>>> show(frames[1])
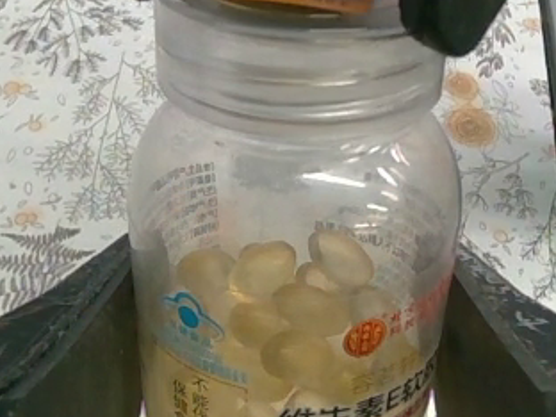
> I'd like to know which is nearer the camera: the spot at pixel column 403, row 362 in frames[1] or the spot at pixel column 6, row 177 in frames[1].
The closer one is the spot at pixel column 403, row 362 in frames[1].
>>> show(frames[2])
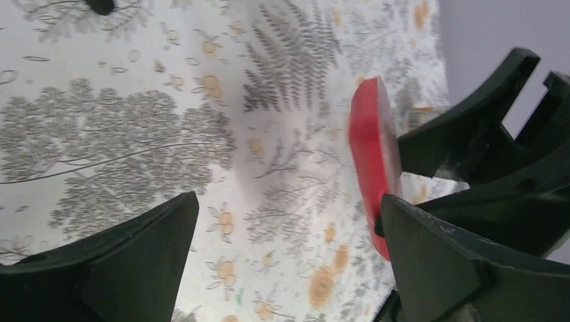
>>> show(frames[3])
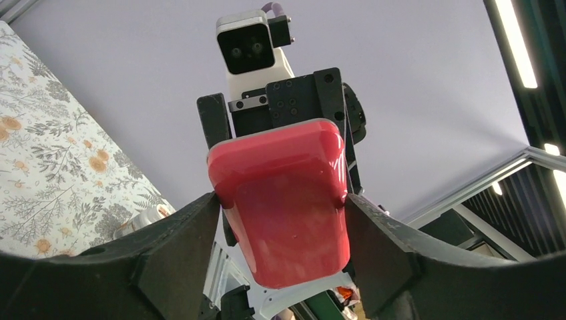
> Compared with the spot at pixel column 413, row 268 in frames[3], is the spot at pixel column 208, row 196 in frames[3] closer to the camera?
No.
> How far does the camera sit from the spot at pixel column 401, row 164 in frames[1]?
Its depth is about 4.0 inches.
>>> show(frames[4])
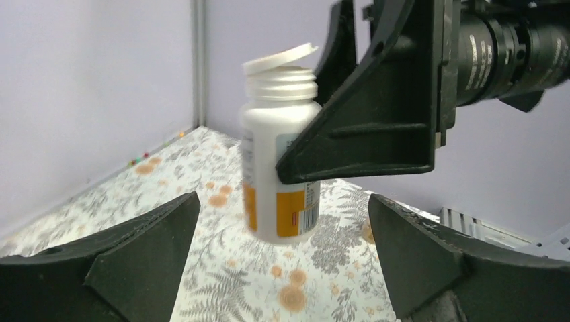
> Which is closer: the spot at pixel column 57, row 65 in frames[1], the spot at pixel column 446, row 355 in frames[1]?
Going with the spot at pixel column 446, row 355 in frames[1].
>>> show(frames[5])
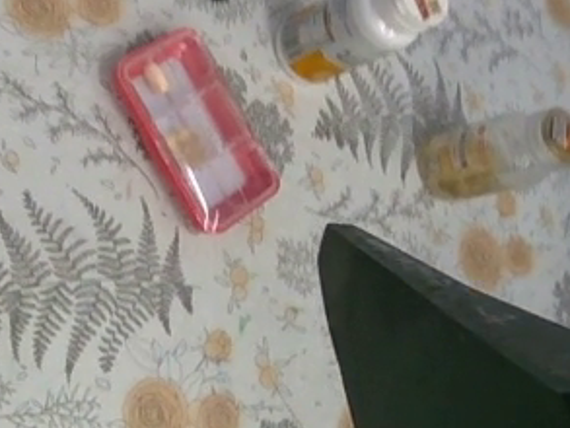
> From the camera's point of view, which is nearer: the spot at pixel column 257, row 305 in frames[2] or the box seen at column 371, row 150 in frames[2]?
It looks like the box seen at column 371, row 150 in frames[2] is nearer.
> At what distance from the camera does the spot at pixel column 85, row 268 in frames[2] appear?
Around 2.8 inches.
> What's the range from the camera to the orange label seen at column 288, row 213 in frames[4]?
Somewhere near 6.4 inches.
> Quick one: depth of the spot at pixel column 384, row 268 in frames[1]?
Around 4.0 inches.
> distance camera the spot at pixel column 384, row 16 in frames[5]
Approximately 19.7 inches.
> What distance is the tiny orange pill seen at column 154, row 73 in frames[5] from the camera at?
I'd say 19.1 inches.
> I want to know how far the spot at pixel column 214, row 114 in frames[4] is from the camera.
It's 34.9 inches away.
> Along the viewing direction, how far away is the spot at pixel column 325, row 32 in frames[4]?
25.6 inches from the camera.
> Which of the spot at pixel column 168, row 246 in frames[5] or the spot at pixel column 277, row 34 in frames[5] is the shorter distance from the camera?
Closer: the spot at pixel column 168, row 246 in frames[5]
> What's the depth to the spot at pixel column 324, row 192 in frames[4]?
The spot at pixel column 324, row 192 in frames[4] sits about 28.0 inches away.
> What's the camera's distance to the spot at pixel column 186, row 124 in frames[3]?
I'd say 29.9 inches.
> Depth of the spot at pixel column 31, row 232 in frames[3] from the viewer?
Close to 16.6 inches.
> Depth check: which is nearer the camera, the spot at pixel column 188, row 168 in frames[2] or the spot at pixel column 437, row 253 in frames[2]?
Looks like the spot at pixel column 437, row 253 in frames[2].
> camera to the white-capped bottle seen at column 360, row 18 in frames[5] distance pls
Somewhere near 20.0 inches.
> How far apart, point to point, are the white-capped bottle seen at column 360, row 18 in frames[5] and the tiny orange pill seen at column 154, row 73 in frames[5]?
4.9 inches or so.
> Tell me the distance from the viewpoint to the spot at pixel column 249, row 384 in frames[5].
The spot at pixel column 249, row 384 in frames[5] sits about 19.9 inches away.
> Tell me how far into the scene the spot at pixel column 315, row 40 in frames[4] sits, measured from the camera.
It's 26.3 inches away.
